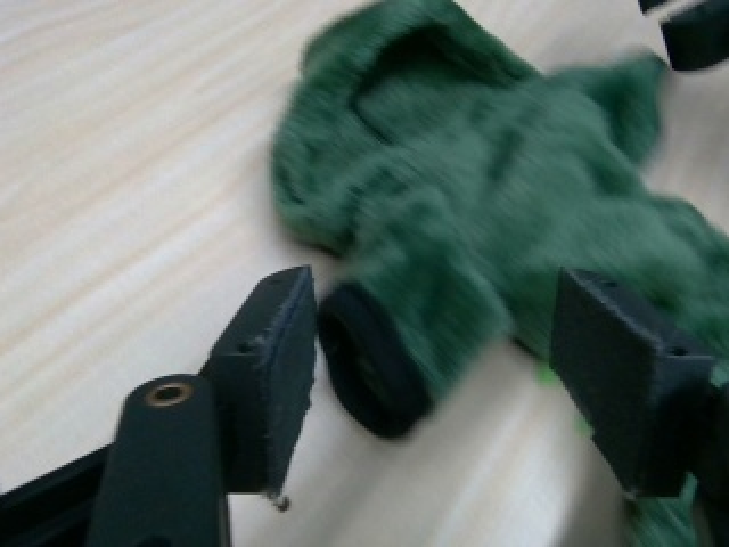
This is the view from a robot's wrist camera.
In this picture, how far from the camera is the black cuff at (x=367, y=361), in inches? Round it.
Approximately 5 in
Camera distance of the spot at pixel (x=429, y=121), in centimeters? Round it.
Approximately 22 cm
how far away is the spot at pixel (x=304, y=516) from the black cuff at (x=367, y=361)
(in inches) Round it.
Approximately 2 in
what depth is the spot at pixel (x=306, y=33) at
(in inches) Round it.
Approximately 11 in
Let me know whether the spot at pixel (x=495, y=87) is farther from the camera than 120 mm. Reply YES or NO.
YES
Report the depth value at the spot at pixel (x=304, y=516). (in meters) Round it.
Approximately 0.14 m
